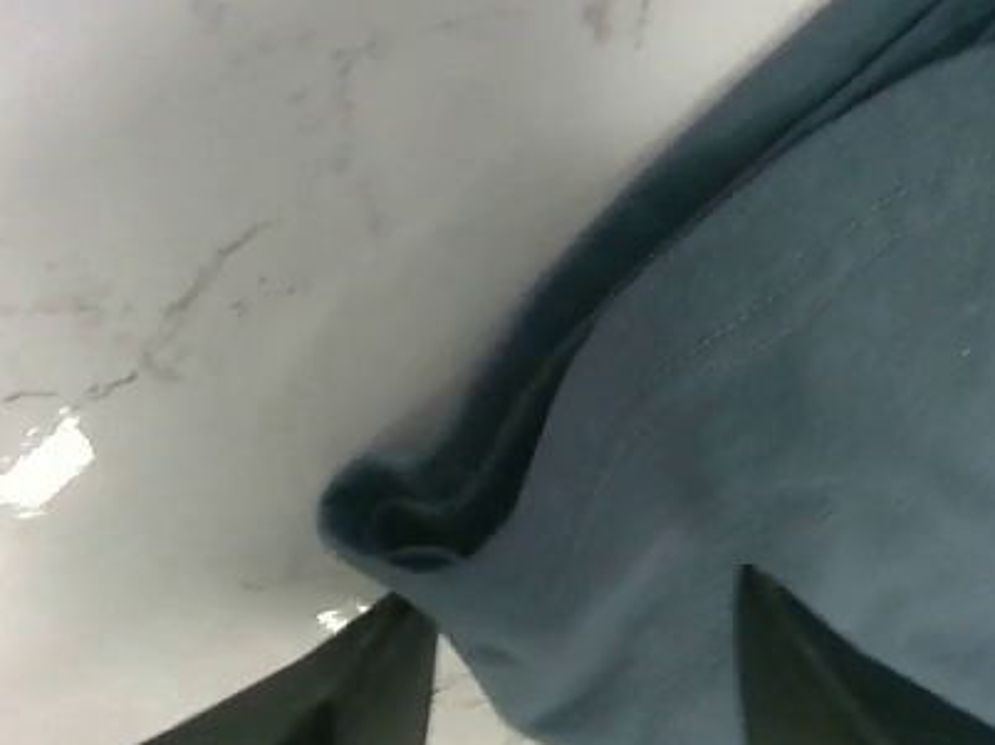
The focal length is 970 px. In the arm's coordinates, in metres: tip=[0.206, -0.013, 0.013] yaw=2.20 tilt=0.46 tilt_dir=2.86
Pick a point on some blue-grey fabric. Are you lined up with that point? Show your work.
Blue-grey fabric: pixel (966, 337)
Going straight down, the gripper lands at: (577, 600)
Gap right in the image ≈ 0.067 m
Gap up in the image ≈ 0.032 m
Image right, in the arm's axes = (cos(yaw), sin(yaw)) = (cos(2.20), sin(2.20)) = (-0.589, 0.808)
Image up, in the arm's axes = (-sin(yaw), cos(yaw)) = (-0.808, -0.589)
Move = gap right × image right + gap up × image up = 0.067 × (-0.589, 0.808) + 0.032 × (-0.808, -0.589) = (-0.065, 0.035) m
Target = tip + move = (0.206, -0.013) + (-0.065, 0.035) = (0.141, 0.022) m
Length of the move = √((-0.065)² + 0.035²) = 0.074 m
Lined up (within 0.02 m)? 0.074 ≥ 0.02, so no
